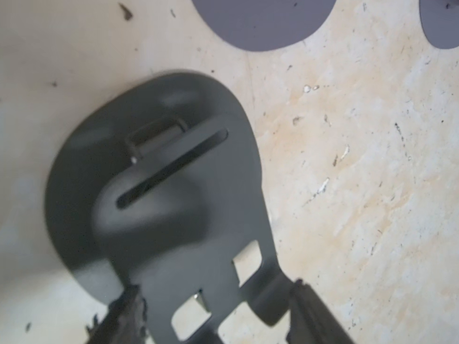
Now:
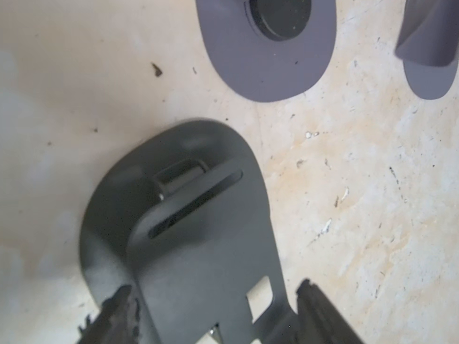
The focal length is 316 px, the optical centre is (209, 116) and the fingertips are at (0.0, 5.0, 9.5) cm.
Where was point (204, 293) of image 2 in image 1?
[186, 261]
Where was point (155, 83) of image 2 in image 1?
[125, 28]
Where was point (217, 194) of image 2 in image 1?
[199, 156]
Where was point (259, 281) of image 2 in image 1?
[247, 246]
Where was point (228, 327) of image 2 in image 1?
[213, 292]
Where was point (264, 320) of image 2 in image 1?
[252, 283]
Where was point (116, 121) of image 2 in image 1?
[78, 74]
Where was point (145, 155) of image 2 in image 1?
[116, 113]
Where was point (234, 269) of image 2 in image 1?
[219, 235]
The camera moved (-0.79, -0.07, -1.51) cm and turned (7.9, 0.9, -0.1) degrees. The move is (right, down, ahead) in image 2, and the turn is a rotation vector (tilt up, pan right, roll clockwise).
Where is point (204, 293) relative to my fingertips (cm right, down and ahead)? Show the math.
Same point in image 1: (186, 261)
Lens distortion: small
With the camera's turn undone = (186, 261) rotated by (-7.9, -0.9, 0.1) degrees = (179, 318)
Shift in x = 179 - 204 = -25 px
Pixels from centre = 179 - 209 = -30 px
Depth = (focal length · move right - pixels from centre · move ahead) / shift = (316 · (-0.79) - (-30) · (-1.51)) / (-25) = (-249.64 - 45.3) / (-25) = -294.94 / (-25) = 11.8 cm
Right of the camera ≈ -0.2 cm
Down from the camera ≈ 6.2 cm
From the fingertips = (right, down, depth) - fingertips = (-0.2, 6.2, 11.8) - (0.0, 5.0, 9.5) = (-0.2, 1.2, 2.3) cm
Would closing now pinch that exact spot? no
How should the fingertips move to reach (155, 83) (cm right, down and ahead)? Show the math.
Same point in image 1: (125, 28)
Lens distortion: small
With the camera's turn undone = (125, 28) rotated by (-7.9, -0.9, 0.1) degrees = (122, 73)
Shift in x = 122 - 155 = -33 px
Pixels from centre = 122 - 209 = -87 px
Depth = (focal length · move right - pixels from centre · move ahead) / shift = (316 · (-0.79) - (-87) · (-1.51)) / (-33) = (-249.64 - 131.37) / (-33) = -381.01 / (-33) = 11.5 cm
Right of the camera = (x - centre x) · depth / focal length = (155 - 209) · 11.5 / 316 = -2.0 cm
Down from the camera = (y - centre y) · depth / focal length = (83 - 116) · 11.5 / 316 = -1.2 cm
From the fingertips = (right, down, depth) - fingertips = (-2.0, -1.2, 11.5) - (0.0, 5.0, 9.5) = (-2.0, -6.2, 2.0) cm
Would closing now pinch that exact spot? no
